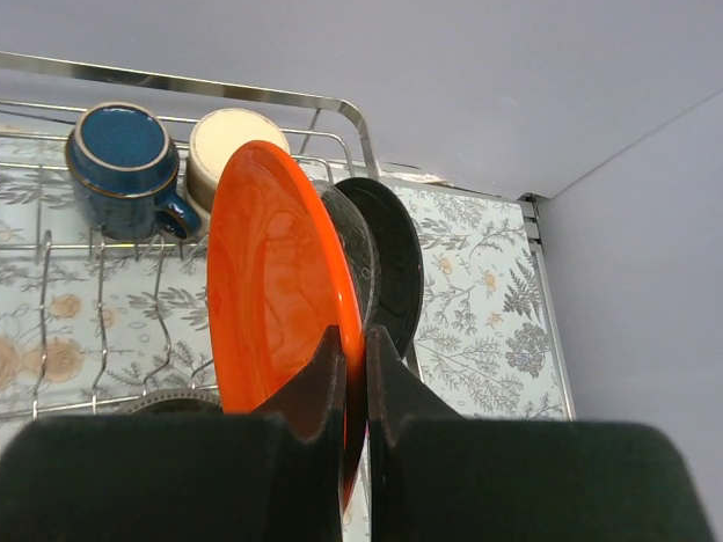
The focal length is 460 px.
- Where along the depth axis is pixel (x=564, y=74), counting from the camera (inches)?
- 15.2 inches from the camera.
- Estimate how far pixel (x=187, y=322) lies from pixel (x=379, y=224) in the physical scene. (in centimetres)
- Roughly 17.4 centimetres in a straight line.
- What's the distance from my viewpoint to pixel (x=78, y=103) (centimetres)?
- Around 36.0 centimetres.
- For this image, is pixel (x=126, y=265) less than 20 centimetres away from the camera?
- No
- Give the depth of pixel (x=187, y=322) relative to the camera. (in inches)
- 13.8 inches, roughly.
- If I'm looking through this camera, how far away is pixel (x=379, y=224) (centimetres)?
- The depth is 28.8 centimetres.
